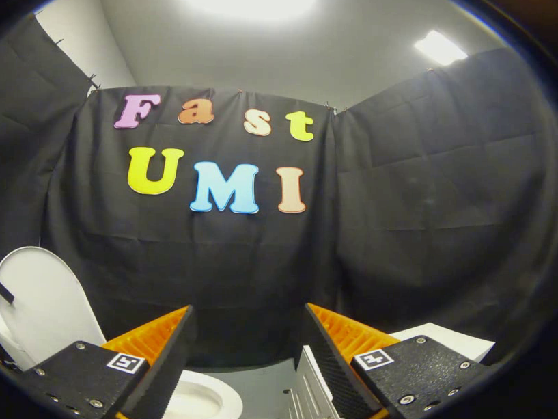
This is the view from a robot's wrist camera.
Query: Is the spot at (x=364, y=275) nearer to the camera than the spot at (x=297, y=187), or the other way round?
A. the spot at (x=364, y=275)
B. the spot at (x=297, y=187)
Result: A
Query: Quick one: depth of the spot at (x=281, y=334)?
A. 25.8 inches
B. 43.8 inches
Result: B
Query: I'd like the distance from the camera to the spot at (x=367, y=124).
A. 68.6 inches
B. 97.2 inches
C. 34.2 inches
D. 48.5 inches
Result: D
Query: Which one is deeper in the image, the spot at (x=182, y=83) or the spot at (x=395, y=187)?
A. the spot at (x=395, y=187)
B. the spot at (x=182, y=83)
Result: B
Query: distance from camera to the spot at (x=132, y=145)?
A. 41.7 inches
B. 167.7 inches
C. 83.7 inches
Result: A
